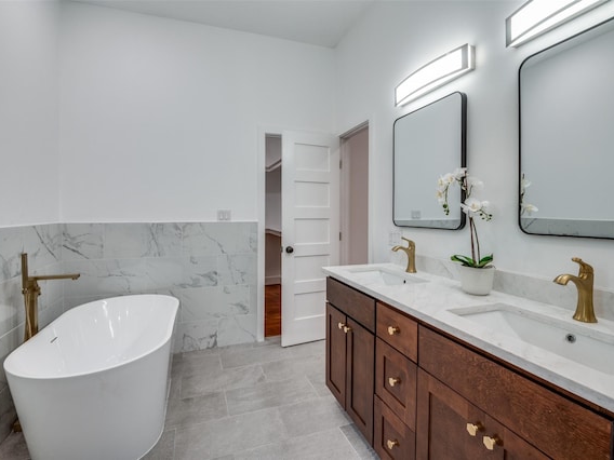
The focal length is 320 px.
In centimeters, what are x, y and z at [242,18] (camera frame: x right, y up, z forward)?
(-57, 189, 289)

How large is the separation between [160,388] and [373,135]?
7.42ft

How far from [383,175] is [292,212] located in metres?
0.99

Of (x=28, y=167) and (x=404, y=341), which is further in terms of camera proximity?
(x=28, y=167)

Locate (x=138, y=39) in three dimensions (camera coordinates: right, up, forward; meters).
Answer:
(-1.46, 1.66, 2.84)

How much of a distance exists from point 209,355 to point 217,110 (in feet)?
7.43

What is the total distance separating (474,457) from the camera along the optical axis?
100cm

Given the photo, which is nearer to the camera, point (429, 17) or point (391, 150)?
point (429, 17)

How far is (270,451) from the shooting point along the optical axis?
1.73 meters

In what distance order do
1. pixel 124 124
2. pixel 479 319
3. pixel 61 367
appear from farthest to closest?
pixel 124 124 > pixel 61 367 > pixel 479 319

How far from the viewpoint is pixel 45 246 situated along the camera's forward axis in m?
2.43

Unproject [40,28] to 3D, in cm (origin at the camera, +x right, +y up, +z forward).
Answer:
(-192, 145, 236)

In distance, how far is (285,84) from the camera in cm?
325

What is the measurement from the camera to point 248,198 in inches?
124

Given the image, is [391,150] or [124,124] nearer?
[391,150]

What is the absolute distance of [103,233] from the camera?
2789 mm

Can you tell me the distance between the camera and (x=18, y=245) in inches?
81.3

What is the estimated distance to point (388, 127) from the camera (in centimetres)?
243

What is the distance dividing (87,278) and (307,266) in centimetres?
192

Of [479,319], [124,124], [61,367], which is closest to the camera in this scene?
[479,319]

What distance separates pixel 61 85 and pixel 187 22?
1197 mm

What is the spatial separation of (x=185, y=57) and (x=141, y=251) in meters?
1.80

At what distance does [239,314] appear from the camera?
3157mm
